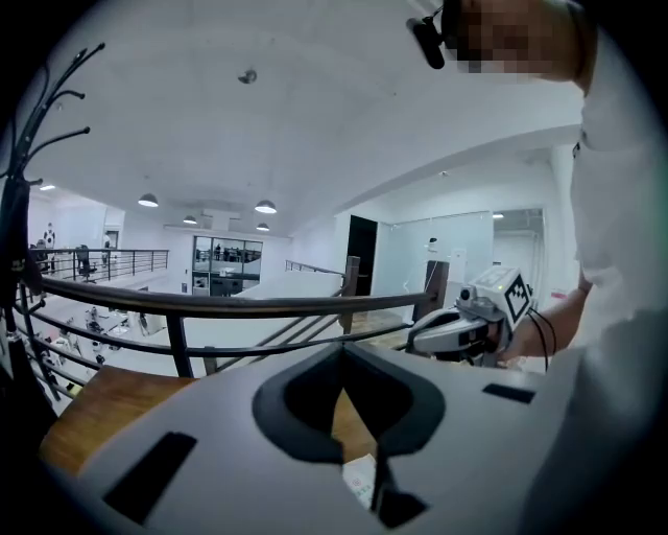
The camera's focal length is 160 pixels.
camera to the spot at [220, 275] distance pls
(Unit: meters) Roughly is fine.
6.13 m

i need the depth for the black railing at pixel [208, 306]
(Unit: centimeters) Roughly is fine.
47 cm

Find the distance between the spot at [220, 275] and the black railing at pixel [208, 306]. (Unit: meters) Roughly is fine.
7.40 m

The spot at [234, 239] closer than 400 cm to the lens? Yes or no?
no

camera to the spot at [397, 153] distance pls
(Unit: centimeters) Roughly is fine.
151 cm

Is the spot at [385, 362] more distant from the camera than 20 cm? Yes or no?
no

